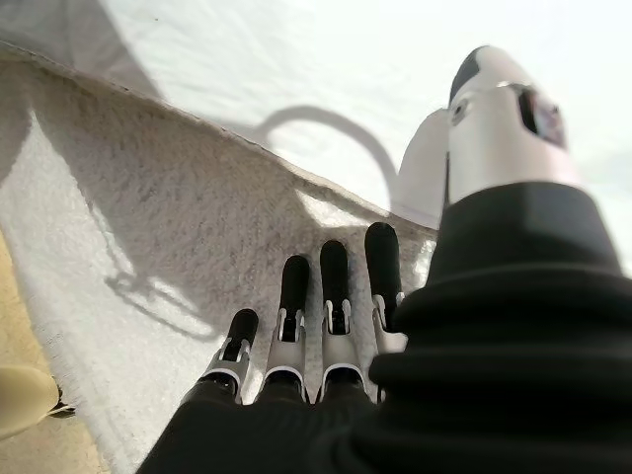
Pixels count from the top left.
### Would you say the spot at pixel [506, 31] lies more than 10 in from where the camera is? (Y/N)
N.

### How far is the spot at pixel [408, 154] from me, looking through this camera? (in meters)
Roughly 0.133 m.

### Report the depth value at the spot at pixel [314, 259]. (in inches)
Roughly 6.2 in.

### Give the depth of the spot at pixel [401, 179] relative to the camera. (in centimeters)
Roughly 13.6 cm.

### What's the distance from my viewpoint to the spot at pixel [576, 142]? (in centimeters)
Roughly 12.9 cm.

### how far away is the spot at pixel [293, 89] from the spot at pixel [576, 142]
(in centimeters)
Roughly 12.3 cm.

